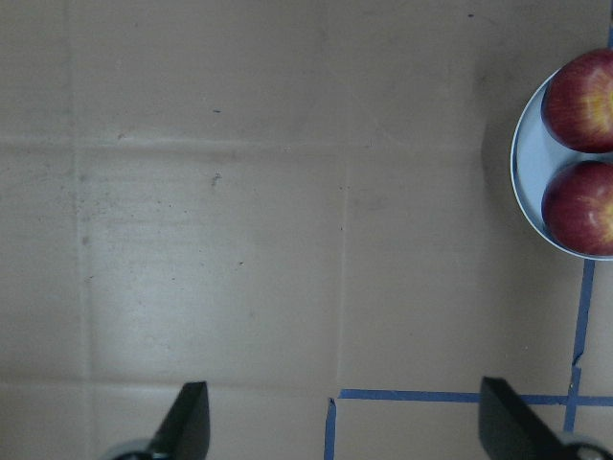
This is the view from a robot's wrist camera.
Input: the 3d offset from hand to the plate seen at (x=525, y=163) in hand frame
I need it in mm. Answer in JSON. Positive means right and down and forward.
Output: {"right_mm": 180, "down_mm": -96, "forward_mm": 242}
